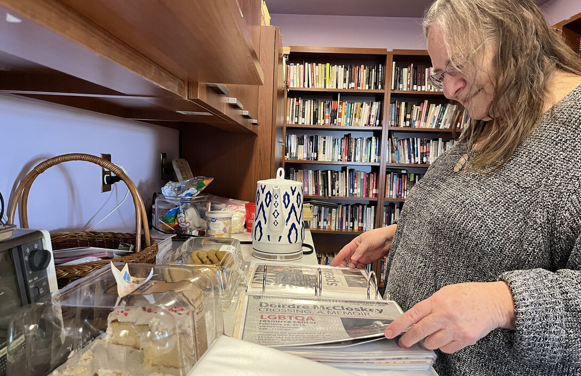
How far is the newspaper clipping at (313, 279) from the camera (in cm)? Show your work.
Edges: (249, 277), (376, 284)
Real size ~ 29.1 cm
Size in the image = sqrt((376 - 249)**2 + (284 - 277)**2) = 127 px
Focal length ~ 360 px
Distance = focal length * real size / size in the image = 360 * 29.1 / 127 = 82.5 cm
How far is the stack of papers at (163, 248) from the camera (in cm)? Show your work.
Edges: (159, 232), (159, 264)
Real size ~ 9.9 cm
Size in the image = 264 - 232 = 32 px
Distance = focal length * real size / size in the image = 360 * 9.9 / 32 = 111.4 cm
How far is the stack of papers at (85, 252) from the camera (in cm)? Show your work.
Edges: (53, 257), (112, 250)
Real size ~ 11.3 cm
Size in the image = sqrt((112 - 53)**2 + (257 - 250)**2) = 59 px
Distance = focal length * real size / size in the image = 360 * 11.3 / 59 = 68.9 cm
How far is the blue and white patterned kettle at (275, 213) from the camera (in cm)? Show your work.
Edges: (278, 167), (278, 260)
Real size ~ 28.7 cm
Size in the image = 260 - 167 = 93 px
Distance = focal length * real size / size in the image = 360 * 28.7 / 93 = 111.1 cm
